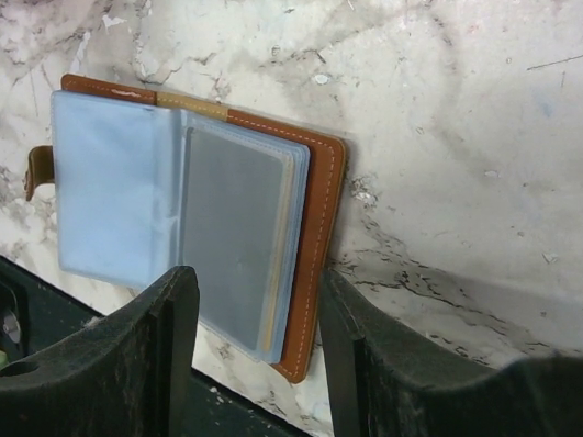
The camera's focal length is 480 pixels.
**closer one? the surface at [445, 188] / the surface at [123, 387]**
the surface at [123, 387]

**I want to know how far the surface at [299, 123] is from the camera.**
178 millimetres

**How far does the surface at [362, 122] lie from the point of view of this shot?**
162 millimetres

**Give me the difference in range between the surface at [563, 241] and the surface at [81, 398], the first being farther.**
70 millimetres

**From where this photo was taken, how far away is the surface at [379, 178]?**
163 millimetres

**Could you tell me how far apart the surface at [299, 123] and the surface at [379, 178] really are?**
38 millimetres

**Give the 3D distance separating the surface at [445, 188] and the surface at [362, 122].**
35 millimetres

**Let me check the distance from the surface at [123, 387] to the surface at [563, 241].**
118 millimetres

